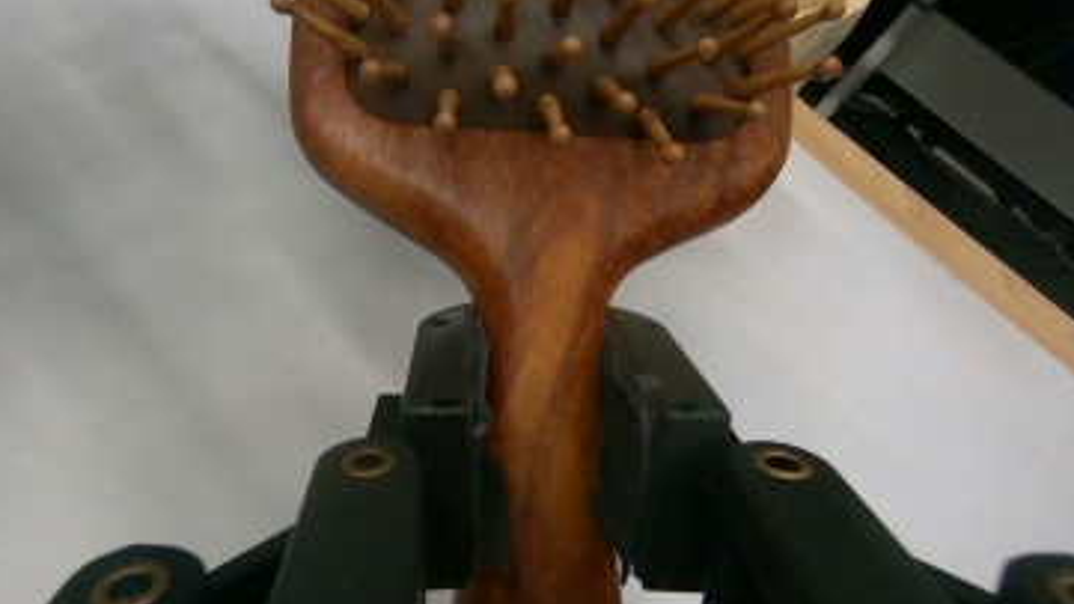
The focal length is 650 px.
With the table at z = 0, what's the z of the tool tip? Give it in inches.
The drop is 3.9 in.
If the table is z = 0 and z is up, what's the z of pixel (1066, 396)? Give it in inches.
It's 0.0 in up.
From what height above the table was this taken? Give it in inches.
The camera is at 7.4 in.
